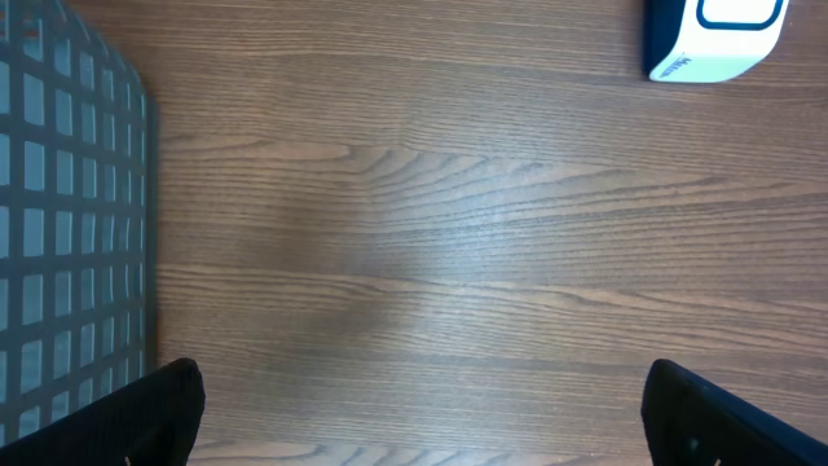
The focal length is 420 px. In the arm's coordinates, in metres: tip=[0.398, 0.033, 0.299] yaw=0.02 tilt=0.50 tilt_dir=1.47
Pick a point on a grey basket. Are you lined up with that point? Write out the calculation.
Grey basket: pixel (79, 131)
Where the gripper would land: (393, 281)
Gap right in the picture ≈ -0.203 m
Gap up in the picture ≈ 0.104 m
Picture right, in the arm's axes = (cos(yaw), sin(yaw)) = (cos(0.02), sin(0.02)) = (1.000, 0.020)
Picture up, in the arm's axes = (-sin(yaw), cos(yaw)) = (-0.020, 1.000)
Move = gap right × picture right + gap up × picture up = -0.203 × (1.000, 0.020) + 0.104 × (-0.020, 1.000) = (-0.205, 0.100) m
New position = tip + move = (0.398, 0.033) + (-0.205, 0.100) = (0.193, 0.133) m
Length of the move = √((-0.205)² + 0.100²) = 0.228 m
Lined up (within 0.02 m)? 0.228 ≥ 0.02, so no
